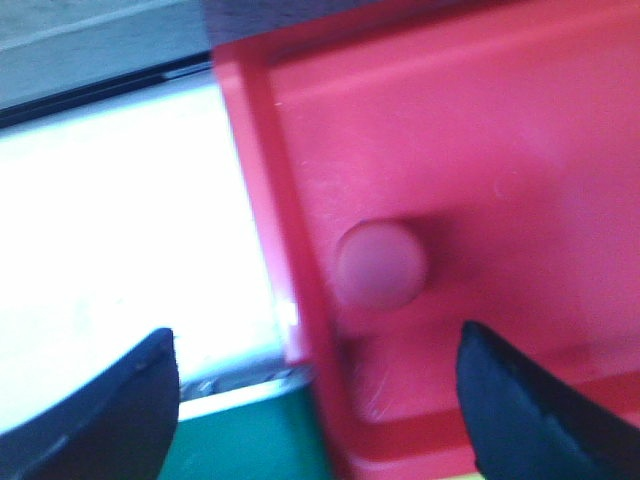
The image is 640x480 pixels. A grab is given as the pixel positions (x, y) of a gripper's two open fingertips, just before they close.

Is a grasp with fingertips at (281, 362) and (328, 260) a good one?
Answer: No

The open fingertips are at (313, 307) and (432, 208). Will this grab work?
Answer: Yes

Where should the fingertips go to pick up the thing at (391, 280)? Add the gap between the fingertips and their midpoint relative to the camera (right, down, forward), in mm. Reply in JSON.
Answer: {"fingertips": [[355, 326], [403, 206]], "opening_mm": 59, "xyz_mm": [28, 17, 223]}

